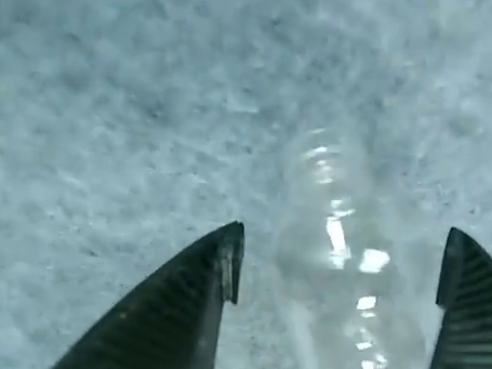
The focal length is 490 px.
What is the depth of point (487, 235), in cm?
14.3
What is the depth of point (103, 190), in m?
0.145
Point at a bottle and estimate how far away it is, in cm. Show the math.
Pixel: (347, 305)
Edges: (277, 295), (398, 259)
Apparent size = √((398 − 277)² + (295 − 259)²) = 126 px
True size ≈ 4.1 cm
Depth = focal length × true size ÷ apparent size = 490 × 4.1 ÷ 126 = 15.9 cm
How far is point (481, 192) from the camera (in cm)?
13.6
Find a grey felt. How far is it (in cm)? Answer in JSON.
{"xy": [138, 42], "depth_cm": 12.3}
